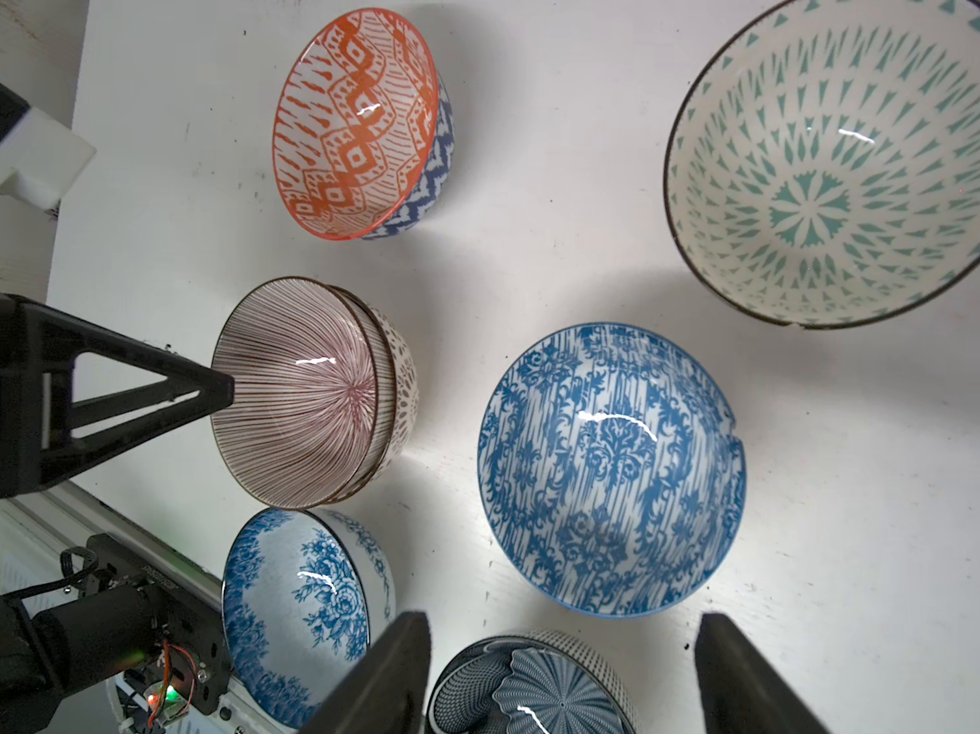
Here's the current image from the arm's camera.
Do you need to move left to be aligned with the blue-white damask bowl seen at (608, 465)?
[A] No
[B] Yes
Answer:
A
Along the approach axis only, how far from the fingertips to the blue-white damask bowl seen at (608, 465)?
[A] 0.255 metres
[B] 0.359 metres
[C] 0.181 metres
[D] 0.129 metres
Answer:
D
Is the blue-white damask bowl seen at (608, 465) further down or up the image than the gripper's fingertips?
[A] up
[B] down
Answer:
A
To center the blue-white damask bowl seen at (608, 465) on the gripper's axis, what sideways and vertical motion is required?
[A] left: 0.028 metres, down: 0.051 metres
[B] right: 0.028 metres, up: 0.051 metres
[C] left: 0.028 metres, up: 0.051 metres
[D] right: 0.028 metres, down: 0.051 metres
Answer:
D
